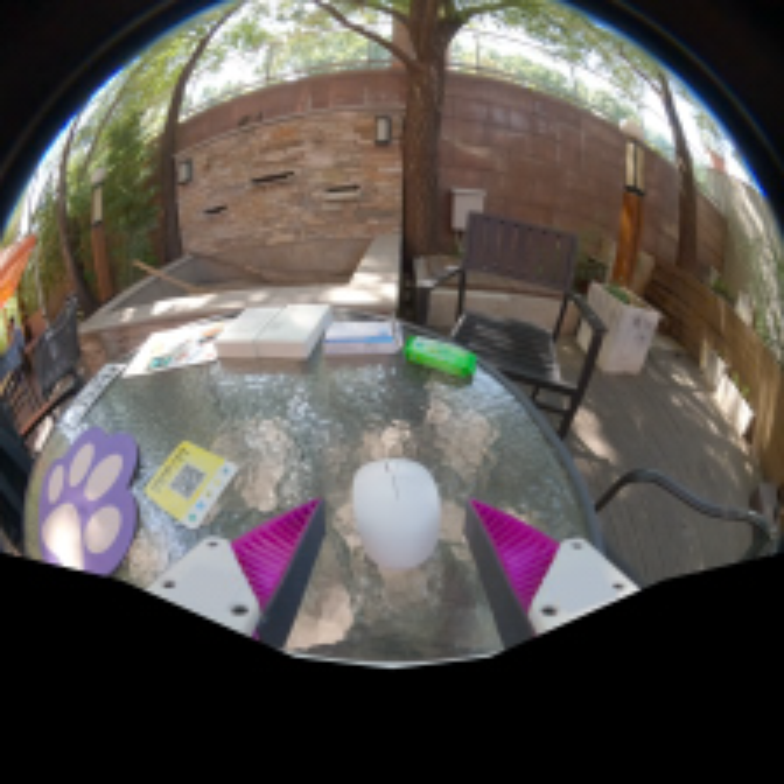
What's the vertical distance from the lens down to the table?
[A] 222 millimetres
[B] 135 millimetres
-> A
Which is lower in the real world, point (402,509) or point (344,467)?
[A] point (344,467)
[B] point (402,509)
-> A
